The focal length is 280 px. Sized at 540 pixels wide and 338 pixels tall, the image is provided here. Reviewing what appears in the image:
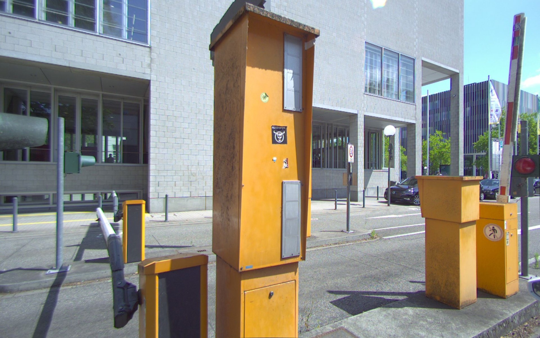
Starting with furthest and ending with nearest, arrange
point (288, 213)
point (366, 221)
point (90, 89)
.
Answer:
point (90, 89), point (366, 221), point (288, 213)

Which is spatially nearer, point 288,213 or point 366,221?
point 288,213

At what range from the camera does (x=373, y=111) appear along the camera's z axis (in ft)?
54.0

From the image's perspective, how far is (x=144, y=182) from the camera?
1255 cm

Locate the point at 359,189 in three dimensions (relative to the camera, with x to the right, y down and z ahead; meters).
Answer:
(5.00, 0.99, 15.77)

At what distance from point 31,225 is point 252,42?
29.2 ft

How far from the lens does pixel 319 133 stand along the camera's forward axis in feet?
59.8

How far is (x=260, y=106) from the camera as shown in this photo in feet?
5.03

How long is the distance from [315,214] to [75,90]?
36.1 ft

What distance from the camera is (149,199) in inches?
404

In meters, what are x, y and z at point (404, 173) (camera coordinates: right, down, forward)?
(9.01, 0.15, 18.81)

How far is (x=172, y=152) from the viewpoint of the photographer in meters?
10.6

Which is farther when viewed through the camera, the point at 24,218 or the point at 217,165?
the point at 24,218

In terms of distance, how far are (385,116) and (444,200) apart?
50.5 feet

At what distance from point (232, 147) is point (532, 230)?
31.2ft

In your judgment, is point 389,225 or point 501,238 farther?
point 389,225

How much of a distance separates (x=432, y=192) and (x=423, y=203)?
16 centimetres

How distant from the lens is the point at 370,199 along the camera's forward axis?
15419 millimetres

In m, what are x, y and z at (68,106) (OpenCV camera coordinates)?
(-11.62, -3.53, 15.80)

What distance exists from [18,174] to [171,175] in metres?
5.66

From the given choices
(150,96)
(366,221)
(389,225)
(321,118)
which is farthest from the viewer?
(321,118)

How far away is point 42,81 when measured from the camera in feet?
35.1

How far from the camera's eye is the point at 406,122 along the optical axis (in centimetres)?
1884
